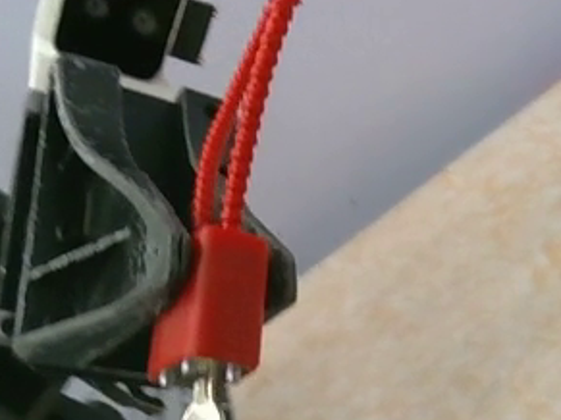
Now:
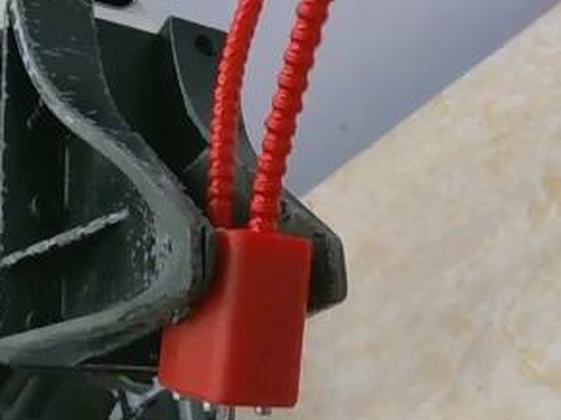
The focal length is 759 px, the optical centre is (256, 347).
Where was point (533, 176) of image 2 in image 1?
[534, 243]
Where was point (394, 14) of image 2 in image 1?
[399, 97]
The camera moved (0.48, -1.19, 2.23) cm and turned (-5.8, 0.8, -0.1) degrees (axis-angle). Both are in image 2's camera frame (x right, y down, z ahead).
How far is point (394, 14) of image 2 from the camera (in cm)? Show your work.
Match in image 1: (399, 97)
Lens distortion: small
With the camera's turn undone = (399, 97) rotated by (5.8, -0.8, 0.1) degrees = (394, 10)
Disparity in y = 10 - 14 = -4 px, too small to triangulate
Depth by eye ≈ 66.1 cm
